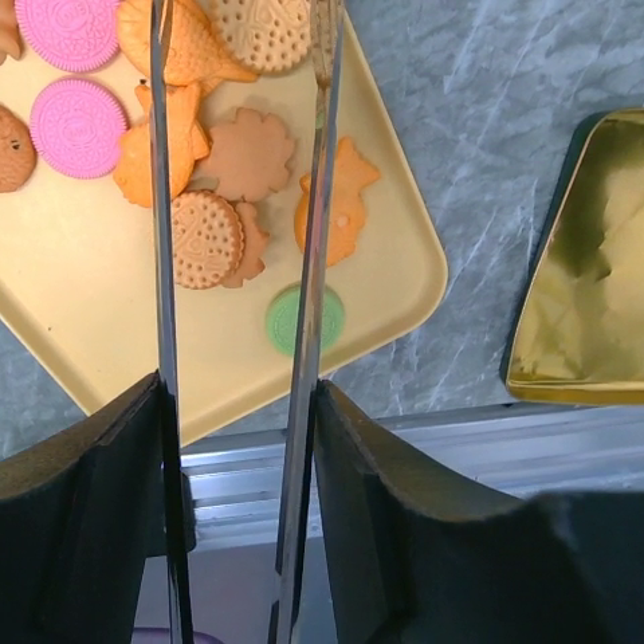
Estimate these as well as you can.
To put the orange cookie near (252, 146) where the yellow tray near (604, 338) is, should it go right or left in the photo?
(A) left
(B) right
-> B
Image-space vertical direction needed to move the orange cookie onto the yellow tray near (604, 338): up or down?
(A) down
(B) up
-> A
